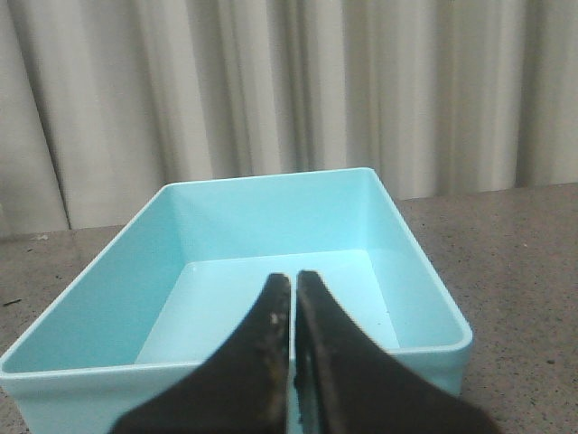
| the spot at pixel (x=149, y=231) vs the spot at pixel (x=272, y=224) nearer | the spot at pixel (x=149, y=231) |
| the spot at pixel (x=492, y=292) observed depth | 17.5 in |
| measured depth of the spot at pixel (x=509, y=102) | 25.3 in |
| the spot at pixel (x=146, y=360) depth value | 14.6 in |
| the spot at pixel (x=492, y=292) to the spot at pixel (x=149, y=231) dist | 13.5 in |
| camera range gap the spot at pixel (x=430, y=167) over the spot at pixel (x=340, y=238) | 5.6 in |
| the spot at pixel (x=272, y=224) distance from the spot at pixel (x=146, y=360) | 8.2 in |
